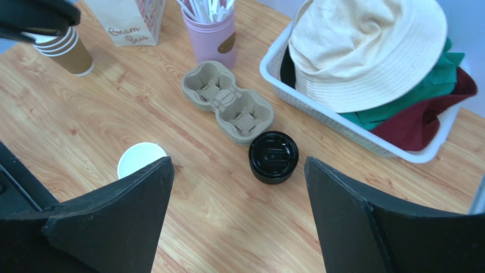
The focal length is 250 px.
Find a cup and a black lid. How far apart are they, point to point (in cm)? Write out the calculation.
Cup: at (211, 36), depth ≈ 49.3 cm
Black lid: at (273, 149), depth ≈ 46.2 cm
Offset in the image plane ≈ 25.7 cm
Depth offset = 49.3 - 46.2 = 3.1 cm
Total distance = √(offset in the image plane² + depth offset²) = √(25.7² + 3.1²) = 25.9 cm
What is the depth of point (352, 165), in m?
0.51
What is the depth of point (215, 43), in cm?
51.2
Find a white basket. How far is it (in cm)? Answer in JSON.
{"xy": [315, 110], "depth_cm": 48.8}
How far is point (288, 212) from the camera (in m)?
0.48
